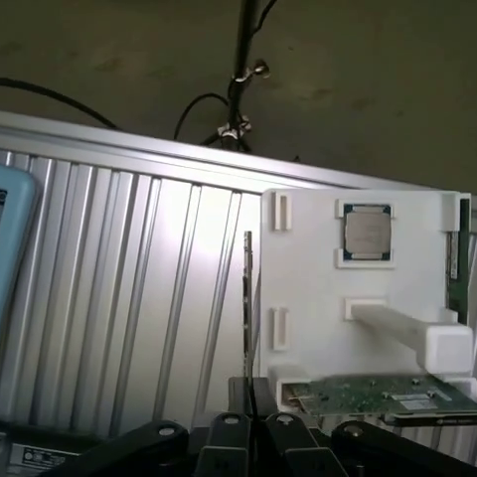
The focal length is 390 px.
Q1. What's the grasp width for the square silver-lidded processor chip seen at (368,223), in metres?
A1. It's about 0.044 m across.

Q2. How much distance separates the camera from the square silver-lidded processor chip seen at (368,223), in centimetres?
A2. That's 36.5 cm.

